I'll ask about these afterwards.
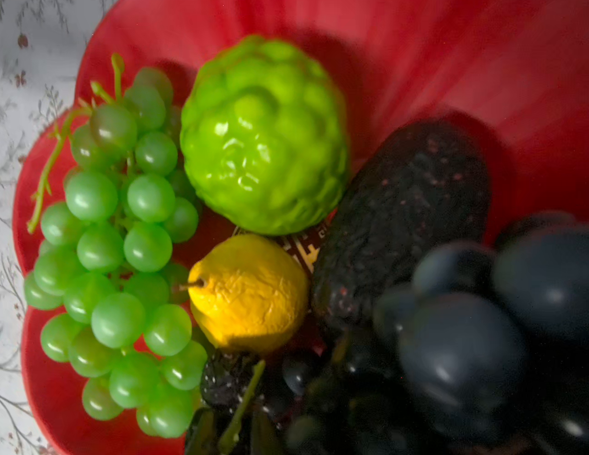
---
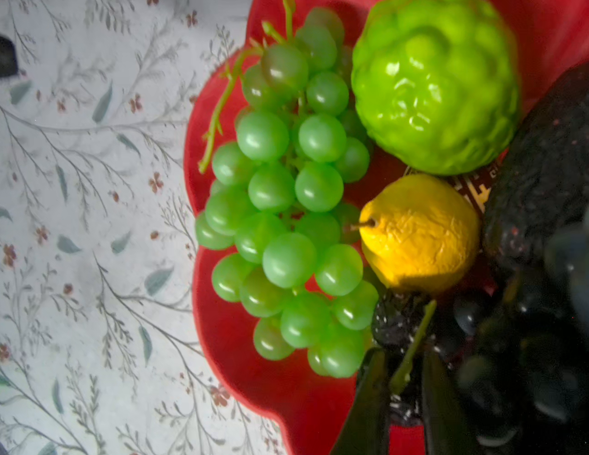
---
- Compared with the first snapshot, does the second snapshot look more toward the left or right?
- Left.
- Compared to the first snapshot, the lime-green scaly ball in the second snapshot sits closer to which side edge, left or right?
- Right.
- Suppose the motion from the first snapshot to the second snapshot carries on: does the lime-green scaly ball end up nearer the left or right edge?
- Right.
